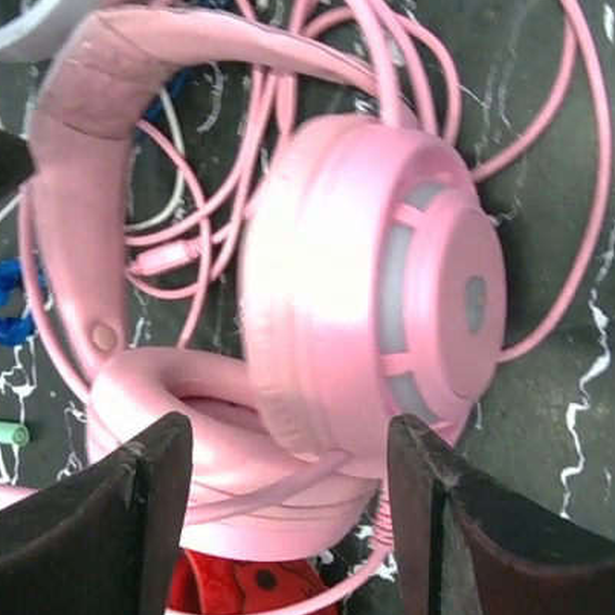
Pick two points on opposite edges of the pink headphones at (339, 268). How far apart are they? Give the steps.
Real size ~ 20.0 cm
Endpoints: (46, 268), (585, 268)
Size in the image = 585 - 46 = 539 px
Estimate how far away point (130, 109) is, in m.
0.273
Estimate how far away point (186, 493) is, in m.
0.138
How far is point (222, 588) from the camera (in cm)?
25.1
